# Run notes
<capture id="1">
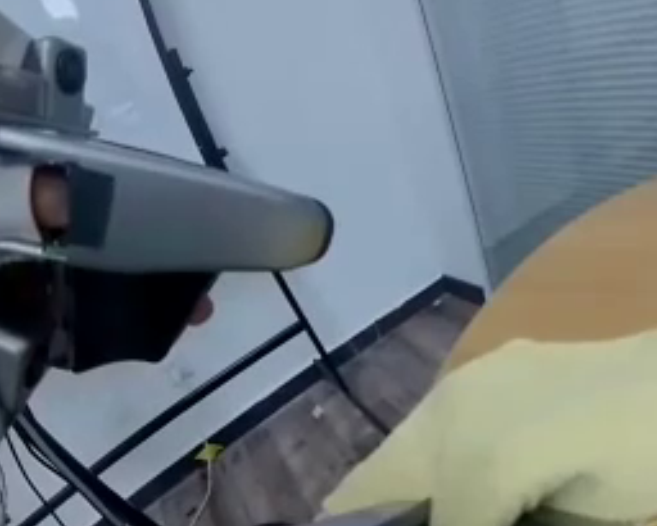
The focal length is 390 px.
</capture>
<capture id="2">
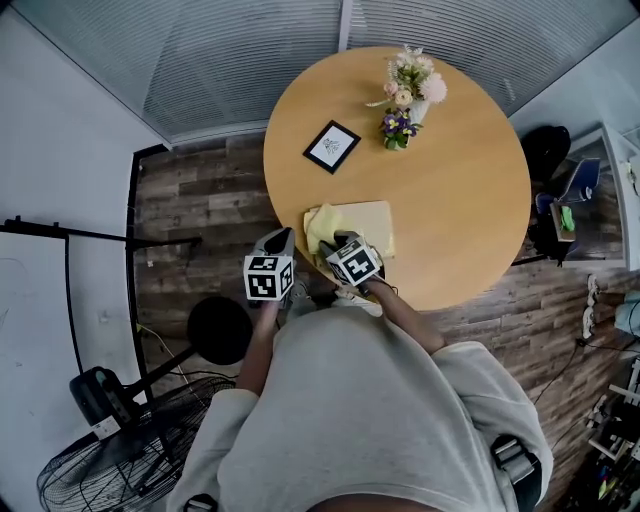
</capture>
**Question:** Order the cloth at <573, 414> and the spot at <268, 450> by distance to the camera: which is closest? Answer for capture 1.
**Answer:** the cloth at <573, 414>

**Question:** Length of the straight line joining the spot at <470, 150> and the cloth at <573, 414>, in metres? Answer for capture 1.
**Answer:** 1.170 m

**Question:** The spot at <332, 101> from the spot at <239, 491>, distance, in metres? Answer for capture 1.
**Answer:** 1.273 m

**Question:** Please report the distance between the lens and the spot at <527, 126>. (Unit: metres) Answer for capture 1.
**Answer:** 0.886 m

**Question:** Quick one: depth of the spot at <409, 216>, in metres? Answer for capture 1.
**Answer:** 1.456 m

